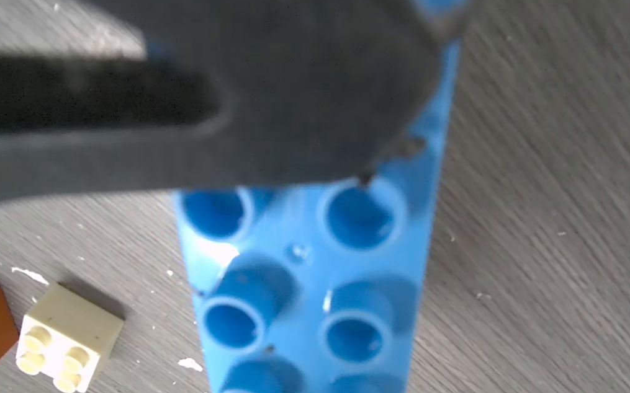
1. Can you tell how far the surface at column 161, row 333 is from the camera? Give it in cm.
About 17.8 centimeters
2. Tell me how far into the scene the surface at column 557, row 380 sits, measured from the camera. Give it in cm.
About 14.6 centimeters
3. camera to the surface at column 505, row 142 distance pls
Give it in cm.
About 11.4 centimeters
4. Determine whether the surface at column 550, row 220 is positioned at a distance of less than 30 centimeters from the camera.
Yes
